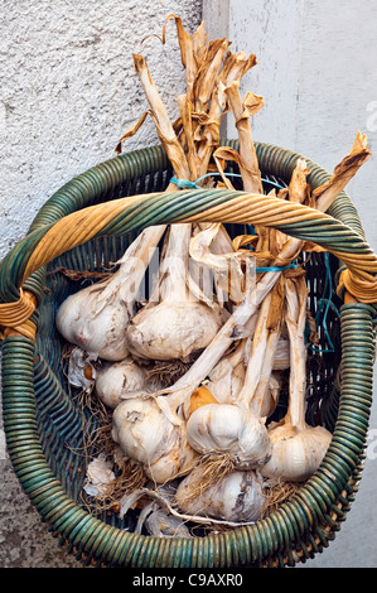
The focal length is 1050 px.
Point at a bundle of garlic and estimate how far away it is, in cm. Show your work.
Pixel: (204, 322)
Opposite edges: (185, 534), (223, 38)
Span in the image = √((223 - 185)² + (534 - 38)²) = 497 px
Actual span ≈ 36.1 cm
Depth = focal length · actual span / span in the image = 1050 · 36.1 / 497 = 76.3 cm
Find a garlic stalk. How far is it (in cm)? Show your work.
Pixel: (294, 427)
Opposite edges: (294, 480), (299, 278)
Span in the image = √((299 - 294)² + (480 - 278)²) = 202 px
Actual span ≈ 14.1 cm
Depth = focal length · actual span / span in the image = 1050 · 14.1 / 202 = 73.3 cm
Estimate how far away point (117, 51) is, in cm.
87.2
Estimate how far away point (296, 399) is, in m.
0.756
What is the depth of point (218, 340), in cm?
75.9
